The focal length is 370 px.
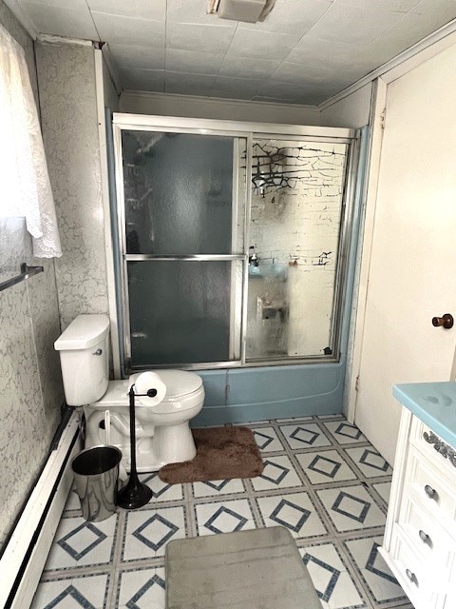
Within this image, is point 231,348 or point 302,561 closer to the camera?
point 302,561

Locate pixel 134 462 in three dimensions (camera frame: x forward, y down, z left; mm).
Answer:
(1776, 760, 450)

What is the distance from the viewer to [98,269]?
2.10m

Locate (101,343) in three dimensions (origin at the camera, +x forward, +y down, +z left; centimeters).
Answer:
(187, 19, 64)

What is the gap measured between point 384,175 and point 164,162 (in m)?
1.26

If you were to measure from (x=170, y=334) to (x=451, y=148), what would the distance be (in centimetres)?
178

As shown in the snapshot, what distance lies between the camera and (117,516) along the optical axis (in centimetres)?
170

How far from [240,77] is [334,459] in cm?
234

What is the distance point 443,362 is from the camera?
1.64 meters

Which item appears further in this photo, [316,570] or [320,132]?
[320,132]

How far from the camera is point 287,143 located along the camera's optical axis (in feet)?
7.48

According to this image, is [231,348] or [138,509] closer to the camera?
[138,509]

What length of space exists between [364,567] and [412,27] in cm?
225

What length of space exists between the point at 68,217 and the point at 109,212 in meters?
0.21

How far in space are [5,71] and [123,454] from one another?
1777 mm

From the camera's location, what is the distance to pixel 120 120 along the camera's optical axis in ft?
6.53

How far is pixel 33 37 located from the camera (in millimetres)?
1750

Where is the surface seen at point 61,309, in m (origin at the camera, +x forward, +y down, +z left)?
(2.09, 0.03, 0.94)

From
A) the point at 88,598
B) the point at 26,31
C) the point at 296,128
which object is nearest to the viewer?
the point at 88,598

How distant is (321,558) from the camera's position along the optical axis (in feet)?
4.93

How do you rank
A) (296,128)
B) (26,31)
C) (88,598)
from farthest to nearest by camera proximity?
(296,128) > (26,31) > (88,598)

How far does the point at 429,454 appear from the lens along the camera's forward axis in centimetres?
112

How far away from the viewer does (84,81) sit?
6.16ft
